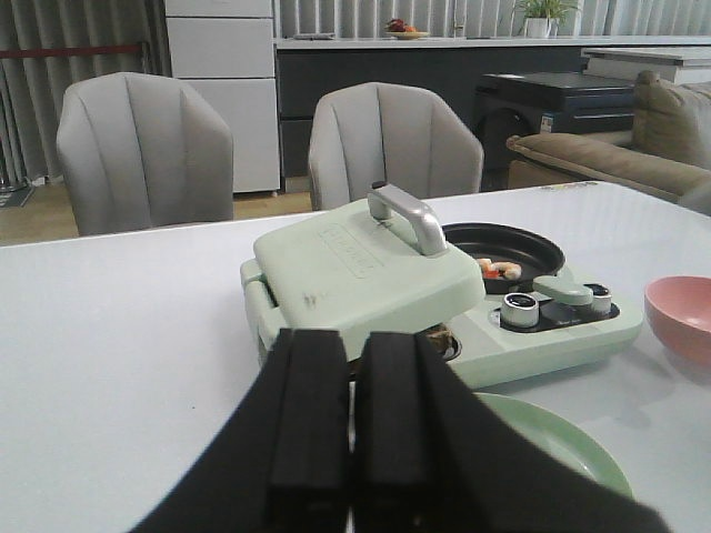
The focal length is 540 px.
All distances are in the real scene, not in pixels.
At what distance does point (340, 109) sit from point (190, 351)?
0.996 m

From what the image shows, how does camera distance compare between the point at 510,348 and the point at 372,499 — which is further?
the point at 510,348

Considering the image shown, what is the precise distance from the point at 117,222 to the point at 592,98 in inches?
68.04

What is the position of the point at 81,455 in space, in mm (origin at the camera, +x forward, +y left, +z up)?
(437, 218, -170)

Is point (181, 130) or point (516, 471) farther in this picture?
point (181, 130)

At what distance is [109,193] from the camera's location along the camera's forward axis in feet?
5.259

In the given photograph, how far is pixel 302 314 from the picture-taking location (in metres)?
0.444

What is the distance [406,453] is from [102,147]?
169.9 cm

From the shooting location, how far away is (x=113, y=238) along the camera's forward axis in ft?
2.816

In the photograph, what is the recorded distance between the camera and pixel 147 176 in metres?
1.693

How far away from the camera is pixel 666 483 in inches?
16.36

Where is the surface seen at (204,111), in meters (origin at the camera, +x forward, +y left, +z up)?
(1.677, 0.464, 0.400)

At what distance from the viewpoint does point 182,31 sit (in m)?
3.038

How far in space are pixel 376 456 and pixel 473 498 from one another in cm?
2.0

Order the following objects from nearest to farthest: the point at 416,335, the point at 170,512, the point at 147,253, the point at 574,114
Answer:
the point at 170,512, the point at 416,335, the point at 147,253, the point at 574,114

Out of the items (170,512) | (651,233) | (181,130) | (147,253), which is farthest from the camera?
(181,130)

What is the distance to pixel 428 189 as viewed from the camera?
1.513m

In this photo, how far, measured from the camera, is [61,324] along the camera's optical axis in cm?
62.0

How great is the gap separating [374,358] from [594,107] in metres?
2.237

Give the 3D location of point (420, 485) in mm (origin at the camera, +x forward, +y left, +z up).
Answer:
(76, -9, -34)

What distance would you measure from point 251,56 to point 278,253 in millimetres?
2866

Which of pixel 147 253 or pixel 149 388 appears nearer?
pixel 149 388

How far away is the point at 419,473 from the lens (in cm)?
7.8
